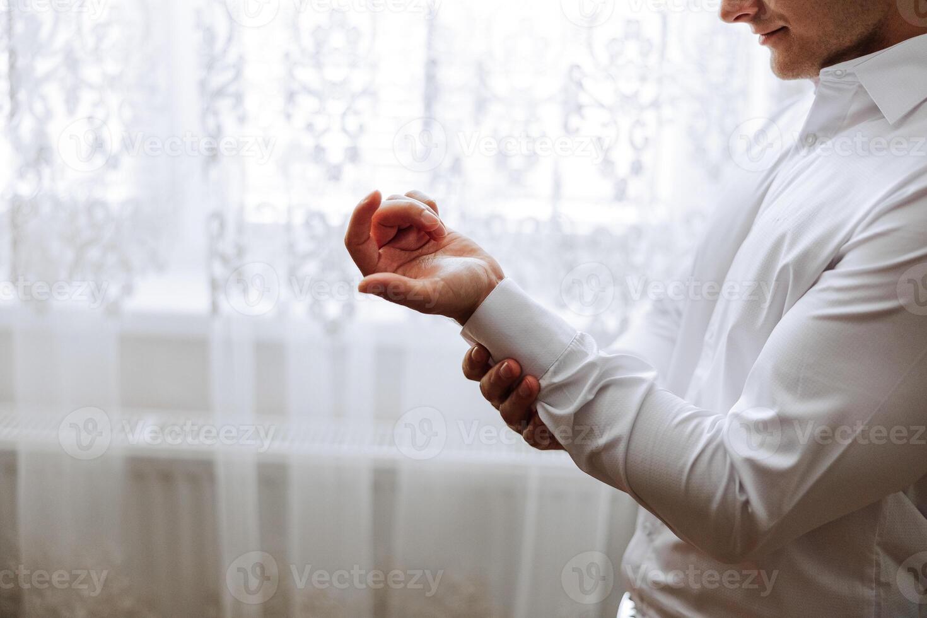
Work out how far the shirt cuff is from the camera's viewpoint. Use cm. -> 80.7
